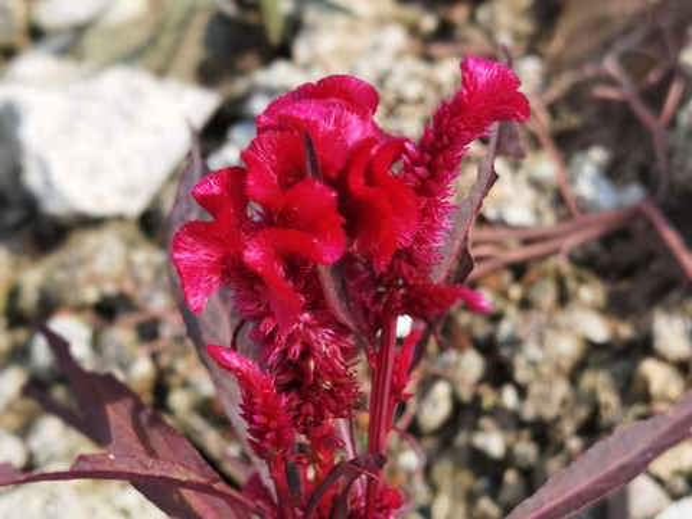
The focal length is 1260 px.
more distant: the surface at <518, 346> or the red celosia flower at <258, 404>: the surface at <518, 346>
Euclidean distance the red celosia flower at <258, 404> to the dark purple leaf at <467, 218>: 8.4 centimetres
the dark purple leaf at <467, 218> camera depth: 35.9 centimetres
the surface at <426, 183> range from camera: 31.7 centimetres
distance from camera to the surface at <291, 167>: 31.2 centimetres
the surface at <214, 270> distance from viewpoint: 31.4 centimetres
d(the surface at <291, 167>, the surface at <214, 270>): 3.2 centimetres
